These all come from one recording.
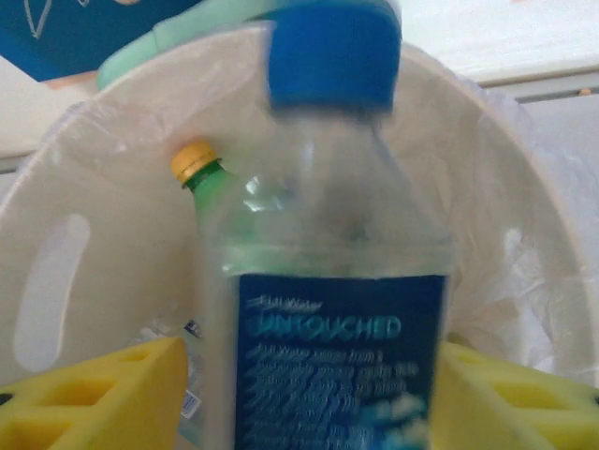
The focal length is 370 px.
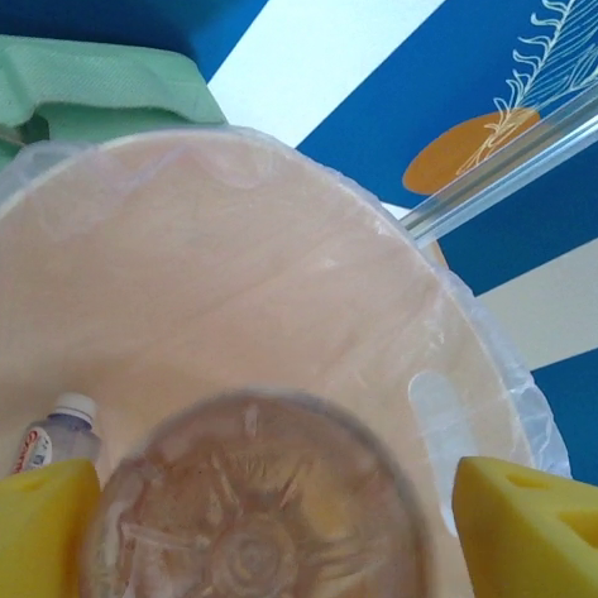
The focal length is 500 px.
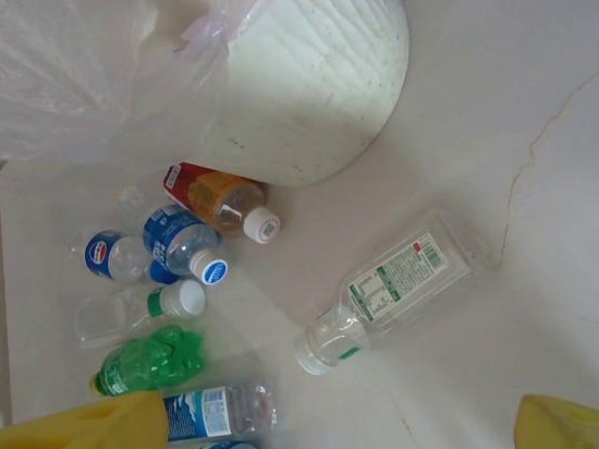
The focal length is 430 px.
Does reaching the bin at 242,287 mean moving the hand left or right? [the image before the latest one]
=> Left.
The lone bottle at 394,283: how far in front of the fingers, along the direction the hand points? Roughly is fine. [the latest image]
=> 18 centimetres forward.
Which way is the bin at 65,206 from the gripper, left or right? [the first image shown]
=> Left, no doubt.
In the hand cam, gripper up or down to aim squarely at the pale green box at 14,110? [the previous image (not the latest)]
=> Direction: up.
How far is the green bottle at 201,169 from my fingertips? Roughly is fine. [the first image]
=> About 17 centimetres from the green bottle at 201,169.
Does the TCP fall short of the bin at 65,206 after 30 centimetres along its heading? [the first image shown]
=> nope
